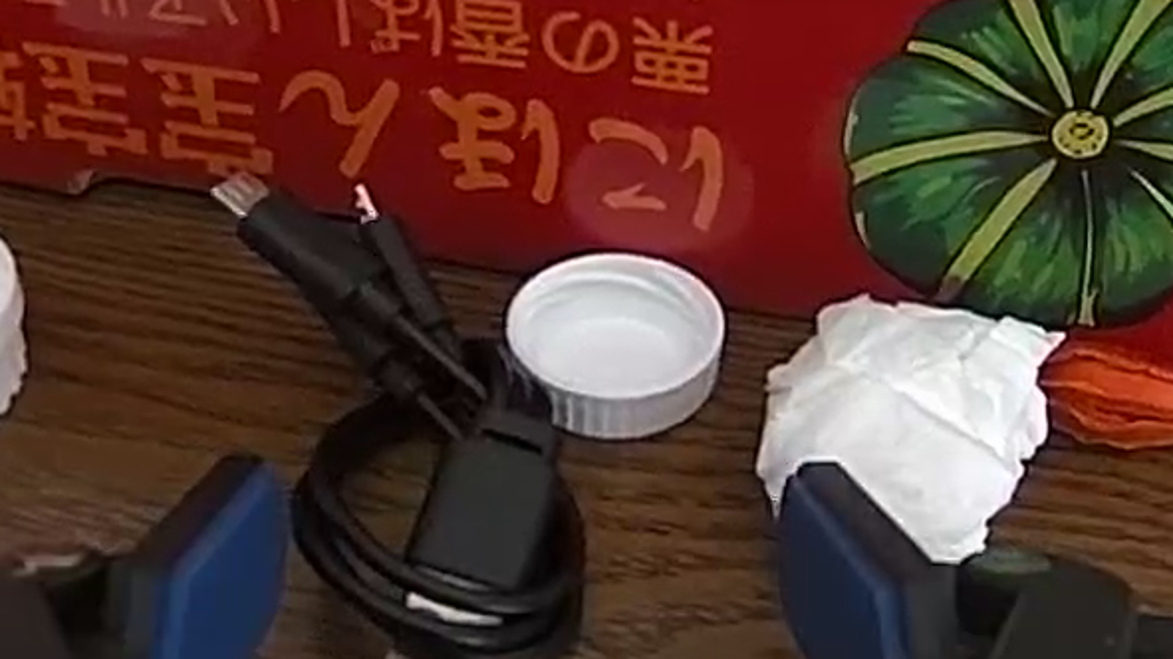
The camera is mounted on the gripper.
Across the image, toward the crumpled tissue, which way does the small orange scrap need to go? Left or right? Left
Horizontal direction for moving the small white cap at [614, 342] to the crumpled tissue? (left/right) Right
Would the small white cap at [614, 342] turn out narrow enough for fingers spreading to 0.013 metres? True or false? False
